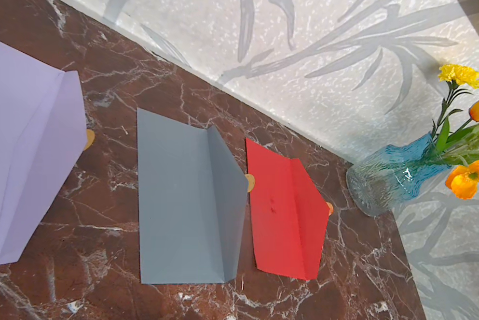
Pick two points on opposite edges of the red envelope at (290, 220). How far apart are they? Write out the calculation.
Physical size ≈ 21.7 cm
Endpoints: (286, 157), (294, 277)
Size in pixels = √((294 − 286)² + (277 − 157)²) = 120 px
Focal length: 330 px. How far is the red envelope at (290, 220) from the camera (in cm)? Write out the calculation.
Depth = focal length × physical size ÷ size in pixels = 330 × 21.7 ÷ 120 = 59.7 cm
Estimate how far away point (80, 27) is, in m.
0.43
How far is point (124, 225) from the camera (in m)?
0.36
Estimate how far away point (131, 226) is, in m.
0.36
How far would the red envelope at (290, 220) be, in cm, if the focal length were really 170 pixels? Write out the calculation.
Depth = focal length × physical size ÷ size in pixels = 170 × 21.7 ÷ 120 = 30.7 cm
